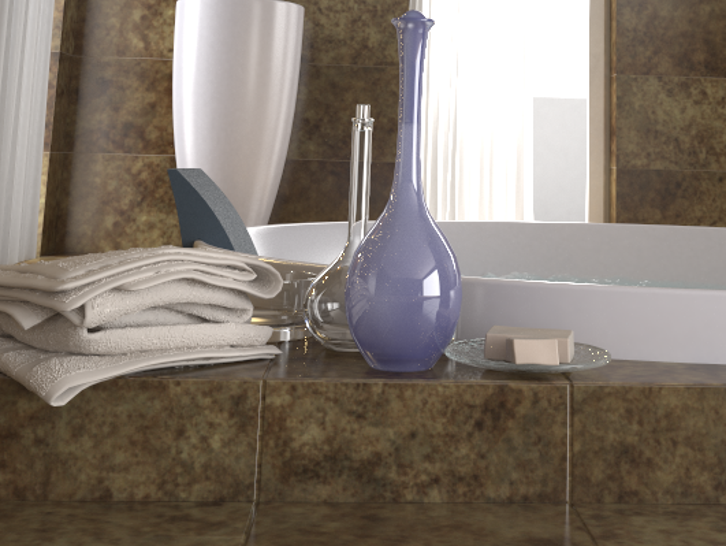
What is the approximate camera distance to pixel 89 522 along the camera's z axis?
1.30m

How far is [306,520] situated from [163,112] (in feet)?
11.1

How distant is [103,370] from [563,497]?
507 millimetres

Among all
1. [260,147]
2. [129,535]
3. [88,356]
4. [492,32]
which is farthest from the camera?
[492,32]

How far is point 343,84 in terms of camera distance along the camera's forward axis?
4516 mm

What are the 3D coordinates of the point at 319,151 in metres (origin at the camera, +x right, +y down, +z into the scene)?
(-0.17, -0.45, 4.54)

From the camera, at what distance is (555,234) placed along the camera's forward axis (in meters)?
3.19

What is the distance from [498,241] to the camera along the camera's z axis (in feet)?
10.4

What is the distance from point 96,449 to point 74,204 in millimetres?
3301

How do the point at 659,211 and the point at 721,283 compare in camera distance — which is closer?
the point at 721,283

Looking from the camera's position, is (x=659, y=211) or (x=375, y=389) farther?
(x=659, y=211)

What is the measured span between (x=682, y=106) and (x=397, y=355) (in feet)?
11.2

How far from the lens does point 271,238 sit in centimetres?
271

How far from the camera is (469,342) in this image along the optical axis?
1508mm

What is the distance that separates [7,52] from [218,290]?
2314mm

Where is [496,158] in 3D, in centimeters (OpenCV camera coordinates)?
(50, -42, 452)

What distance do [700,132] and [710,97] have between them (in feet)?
0.46

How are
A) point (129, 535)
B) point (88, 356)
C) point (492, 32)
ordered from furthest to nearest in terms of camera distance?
point (492, 32), point (88, 356), point (129, 535)

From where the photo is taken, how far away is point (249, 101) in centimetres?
410

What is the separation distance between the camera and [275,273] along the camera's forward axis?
1491 mm

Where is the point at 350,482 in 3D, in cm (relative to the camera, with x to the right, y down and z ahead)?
(-1, 21, 138)

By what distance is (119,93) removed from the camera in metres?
4.52

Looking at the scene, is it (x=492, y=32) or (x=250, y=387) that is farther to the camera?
(x=492, y=32)
